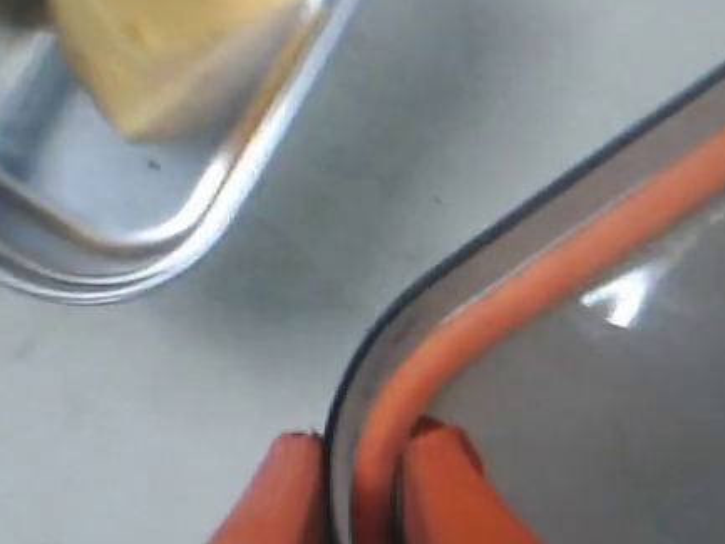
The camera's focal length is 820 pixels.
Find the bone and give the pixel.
bone not found
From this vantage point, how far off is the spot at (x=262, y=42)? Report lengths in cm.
22.8
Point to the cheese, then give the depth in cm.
(x=173, y=15), 20.5 centimetres
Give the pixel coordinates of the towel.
not visible
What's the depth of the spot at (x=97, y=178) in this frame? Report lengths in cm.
24.4
